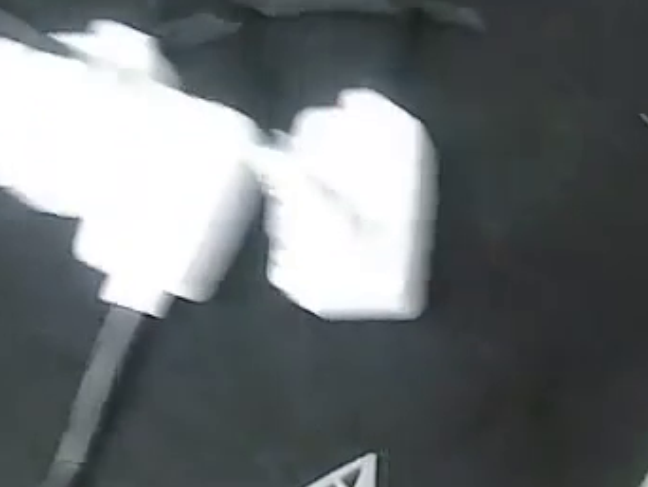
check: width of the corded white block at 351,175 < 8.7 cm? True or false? True
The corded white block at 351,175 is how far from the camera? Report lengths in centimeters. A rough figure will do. 19 cm
